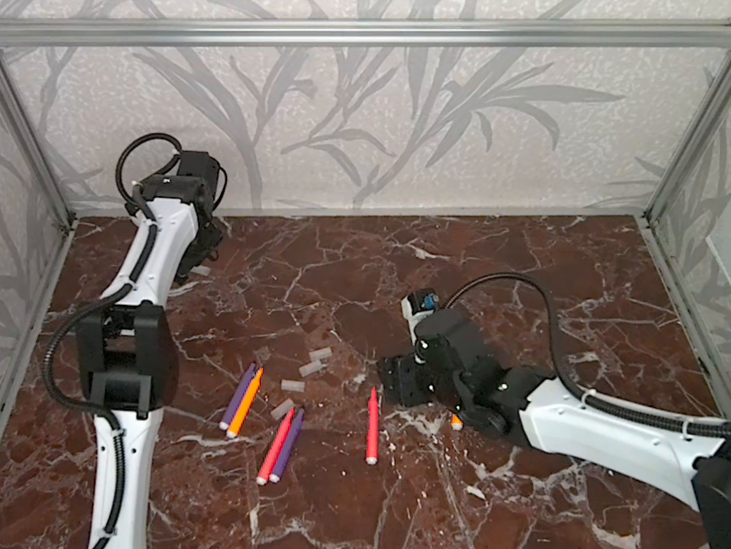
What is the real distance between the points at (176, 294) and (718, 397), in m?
0.928
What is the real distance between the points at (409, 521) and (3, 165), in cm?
88.3
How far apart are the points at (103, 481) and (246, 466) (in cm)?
27.3
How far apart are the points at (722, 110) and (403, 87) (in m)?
0.541
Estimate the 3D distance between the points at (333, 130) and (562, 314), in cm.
52.2
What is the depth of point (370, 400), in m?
0.971
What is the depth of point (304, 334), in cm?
106.2
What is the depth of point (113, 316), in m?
0.679
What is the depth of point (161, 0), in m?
0.950
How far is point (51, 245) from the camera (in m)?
1.249
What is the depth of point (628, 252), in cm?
118.2
